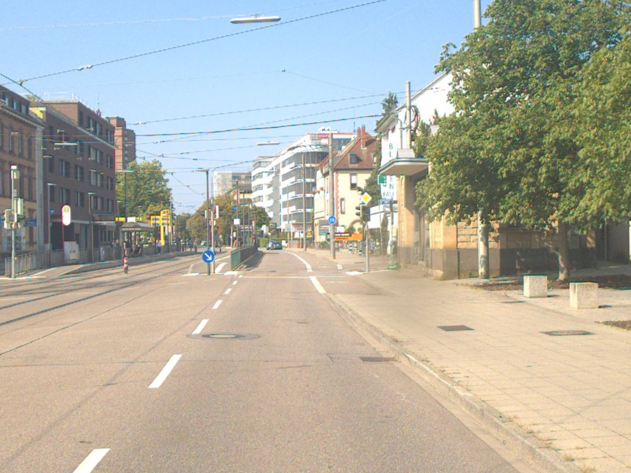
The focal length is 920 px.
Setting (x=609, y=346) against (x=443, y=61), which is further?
(x=443, y=61)

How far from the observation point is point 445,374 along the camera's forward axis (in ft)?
34.2

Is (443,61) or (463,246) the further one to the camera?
(463,246)

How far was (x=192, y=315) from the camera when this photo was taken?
790 inches

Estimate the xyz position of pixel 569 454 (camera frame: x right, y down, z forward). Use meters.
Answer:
(1.76, 1.44, 6.42)

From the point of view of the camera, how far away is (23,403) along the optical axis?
9.31 metres

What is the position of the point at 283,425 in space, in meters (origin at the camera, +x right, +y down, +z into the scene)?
(-0.28, 1.56, 8.00)

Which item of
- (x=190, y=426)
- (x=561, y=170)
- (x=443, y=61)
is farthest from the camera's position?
(x=443, y=61)

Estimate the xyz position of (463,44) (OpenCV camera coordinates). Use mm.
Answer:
(4262, -5265, 26529)

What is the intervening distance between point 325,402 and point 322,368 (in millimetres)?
2324

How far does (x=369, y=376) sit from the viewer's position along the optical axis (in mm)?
11091

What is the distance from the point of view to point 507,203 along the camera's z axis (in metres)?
25.7

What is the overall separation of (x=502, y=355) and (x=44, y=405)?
585cm

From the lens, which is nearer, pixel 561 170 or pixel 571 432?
pixel 571 432

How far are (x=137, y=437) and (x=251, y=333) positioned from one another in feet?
28.6

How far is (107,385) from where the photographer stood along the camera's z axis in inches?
410

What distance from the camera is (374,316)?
1871 centimetres

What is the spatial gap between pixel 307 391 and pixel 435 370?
170cm

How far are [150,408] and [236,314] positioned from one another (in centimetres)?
1136

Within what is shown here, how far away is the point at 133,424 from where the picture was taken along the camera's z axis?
26.0 ft

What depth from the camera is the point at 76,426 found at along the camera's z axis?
797 cm

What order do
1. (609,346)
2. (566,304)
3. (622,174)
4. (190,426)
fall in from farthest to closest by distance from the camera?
(566,304) > (622,174) > (609,346) > (190,426)

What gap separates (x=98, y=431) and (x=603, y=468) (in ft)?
13.2
